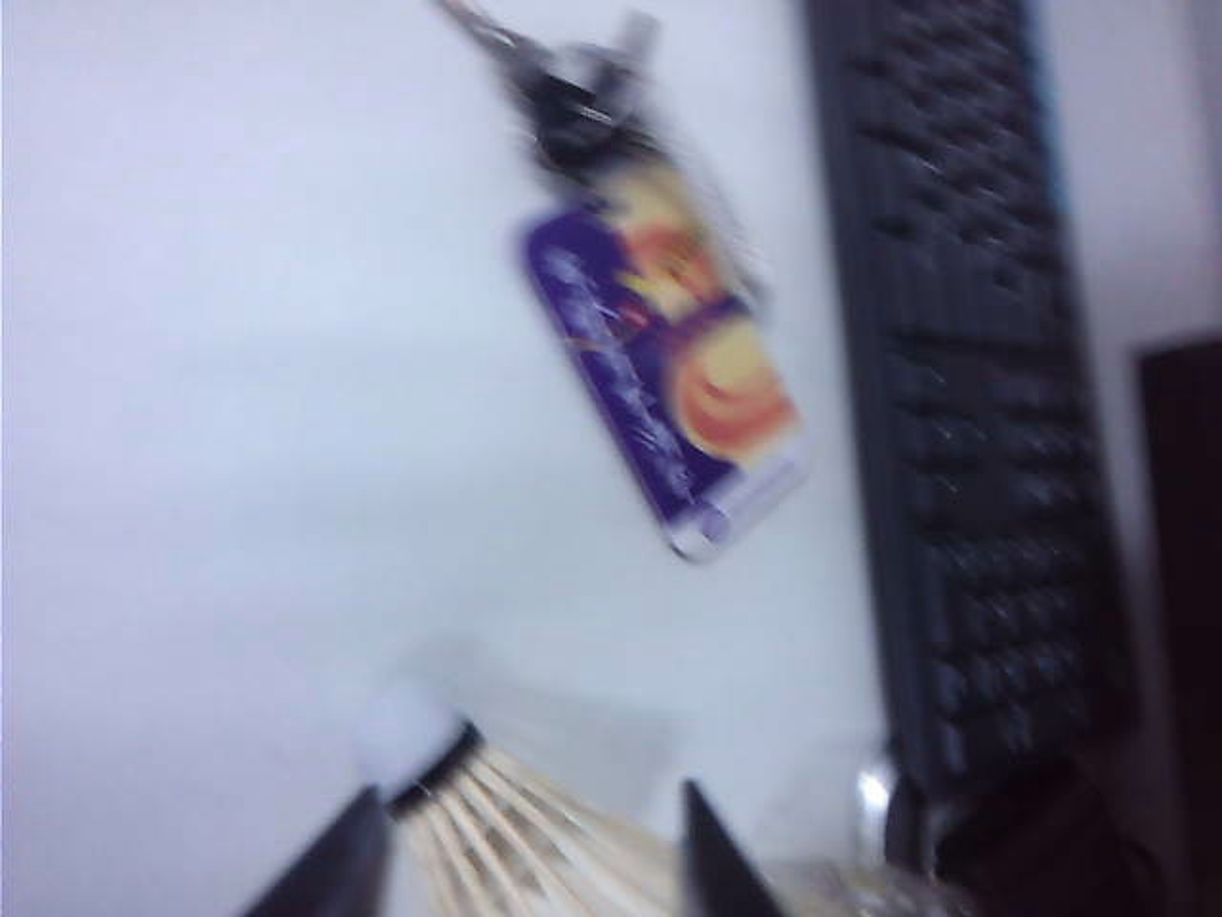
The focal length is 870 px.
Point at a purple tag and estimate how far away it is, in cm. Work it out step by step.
Pixel: (657, 392)
Edges: (591, 199), (747, 506)
Span in pixels = √((747 − 591)² + (506 − 199)²) = 344 px
Actual span ≈ 10.7 cm
Depth = focal length × actual span / span in pixels = 870 × 10.7 / 344 = 27.1 cm
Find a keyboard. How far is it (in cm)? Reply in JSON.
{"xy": [974, 384], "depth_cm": 31.5}
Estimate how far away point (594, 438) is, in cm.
25.5
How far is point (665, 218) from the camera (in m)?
0.27
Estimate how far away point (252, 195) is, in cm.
21.1
